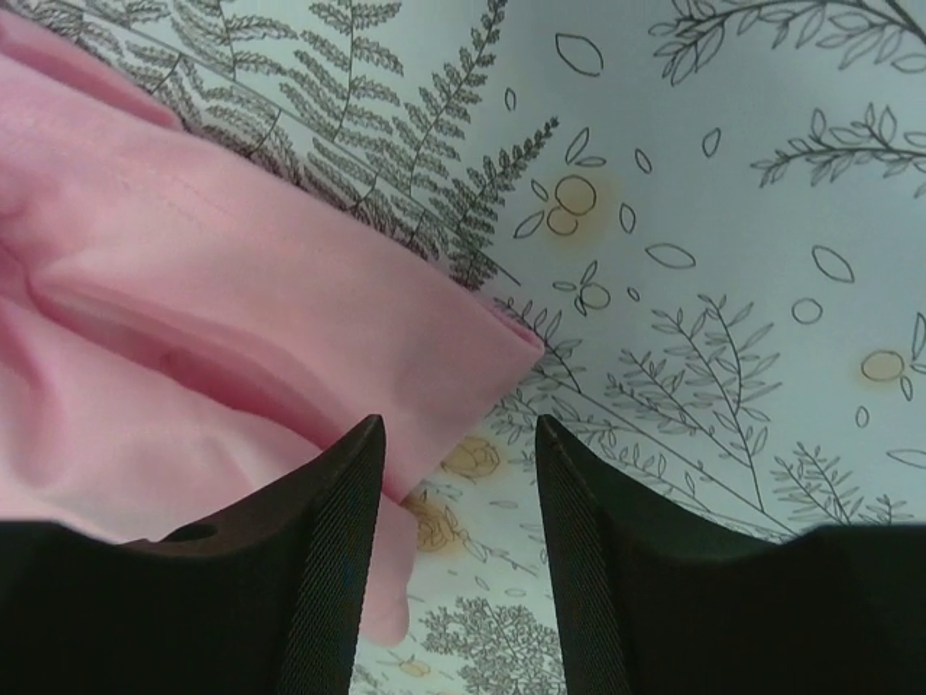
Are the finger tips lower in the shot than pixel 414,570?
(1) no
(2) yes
1
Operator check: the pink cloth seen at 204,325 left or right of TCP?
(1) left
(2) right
1
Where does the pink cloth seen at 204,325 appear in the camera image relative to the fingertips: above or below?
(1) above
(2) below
1
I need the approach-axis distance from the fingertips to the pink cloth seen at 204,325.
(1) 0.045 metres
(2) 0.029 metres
2
